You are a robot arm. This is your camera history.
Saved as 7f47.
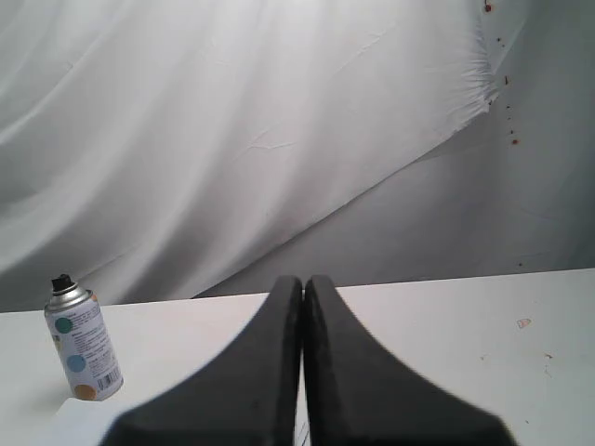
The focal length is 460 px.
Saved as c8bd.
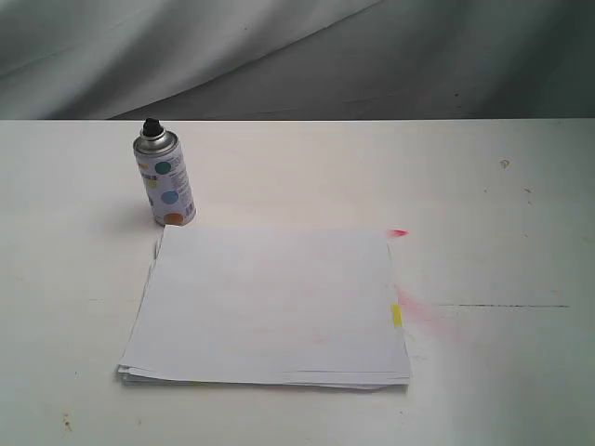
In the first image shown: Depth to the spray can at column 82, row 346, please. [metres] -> It's 0.526 metres away.
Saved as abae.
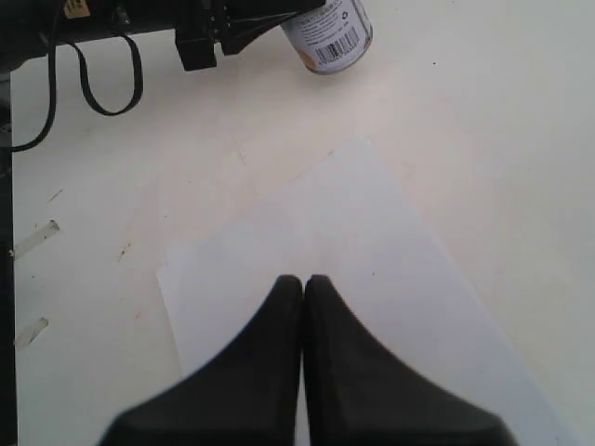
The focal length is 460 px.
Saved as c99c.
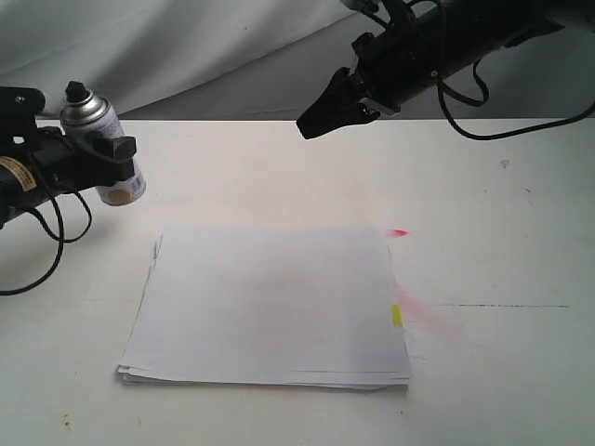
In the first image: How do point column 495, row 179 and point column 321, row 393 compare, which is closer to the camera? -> point column 321, row 393
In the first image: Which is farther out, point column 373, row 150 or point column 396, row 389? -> Point column 373, row 150 is further away.
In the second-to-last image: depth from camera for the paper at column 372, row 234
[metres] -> The depth is 0.364 metres.
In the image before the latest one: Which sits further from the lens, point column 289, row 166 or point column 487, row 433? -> Point column 289, row 166 is deeper.
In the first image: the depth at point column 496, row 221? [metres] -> Estimated at 0.920 metres.
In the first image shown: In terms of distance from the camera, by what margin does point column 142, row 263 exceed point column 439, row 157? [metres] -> Point column 142, row 263 sits 0.210 metres further back.
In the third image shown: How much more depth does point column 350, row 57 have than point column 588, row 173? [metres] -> Point column 350, row 57 sits 0.070 metres further back.
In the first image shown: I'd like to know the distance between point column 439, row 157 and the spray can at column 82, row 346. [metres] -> About 0.693 metres.
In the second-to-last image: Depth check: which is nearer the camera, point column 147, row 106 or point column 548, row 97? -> Point column 548, row 97 is nearer the lens.
